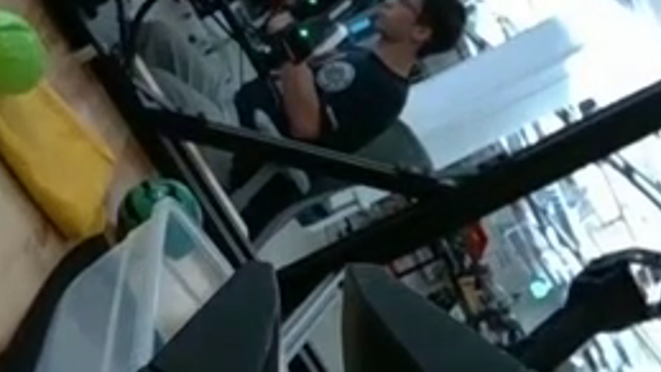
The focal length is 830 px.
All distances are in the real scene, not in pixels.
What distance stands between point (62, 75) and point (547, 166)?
46.0cm

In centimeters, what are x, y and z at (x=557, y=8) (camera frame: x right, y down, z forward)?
(132.8, -105.3, 501.5)

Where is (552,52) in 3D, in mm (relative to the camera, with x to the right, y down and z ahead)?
(1241, -761, 4803)

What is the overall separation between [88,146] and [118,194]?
7.5 cm

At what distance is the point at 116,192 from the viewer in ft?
2.129

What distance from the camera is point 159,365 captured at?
2.90 inches

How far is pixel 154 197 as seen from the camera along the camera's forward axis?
581mm

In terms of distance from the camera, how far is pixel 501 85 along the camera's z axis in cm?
476.1

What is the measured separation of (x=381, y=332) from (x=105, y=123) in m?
0.660

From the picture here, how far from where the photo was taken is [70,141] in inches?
22.15

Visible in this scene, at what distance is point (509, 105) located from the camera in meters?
4.763

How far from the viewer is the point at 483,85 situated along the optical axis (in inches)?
186.99

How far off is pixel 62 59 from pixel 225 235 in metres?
0.263

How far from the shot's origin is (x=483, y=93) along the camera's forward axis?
4.749 metres

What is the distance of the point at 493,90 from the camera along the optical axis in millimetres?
4755

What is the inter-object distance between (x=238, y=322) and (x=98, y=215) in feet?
1.610

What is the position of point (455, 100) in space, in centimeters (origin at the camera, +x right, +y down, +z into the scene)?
(68.8, -48.3, 473.3)
